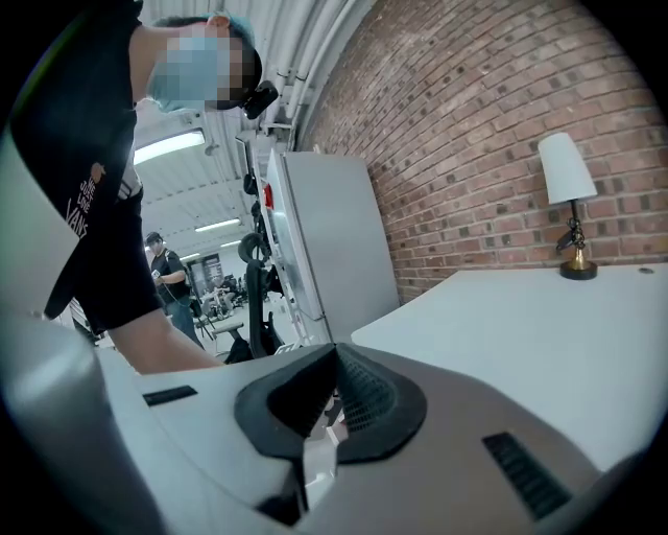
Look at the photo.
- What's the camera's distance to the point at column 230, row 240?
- Approx. 3.676m.
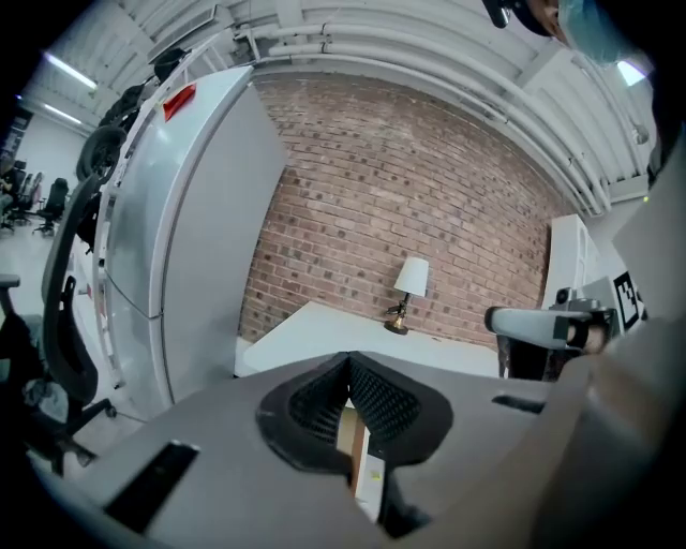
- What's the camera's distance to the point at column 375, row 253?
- Approx. 0.880m.
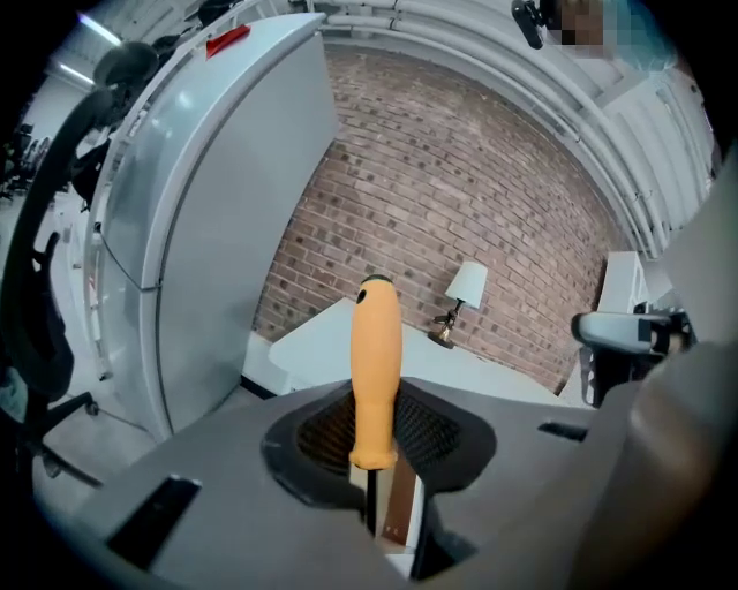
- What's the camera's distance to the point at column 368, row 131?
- Approx. 0.721m.
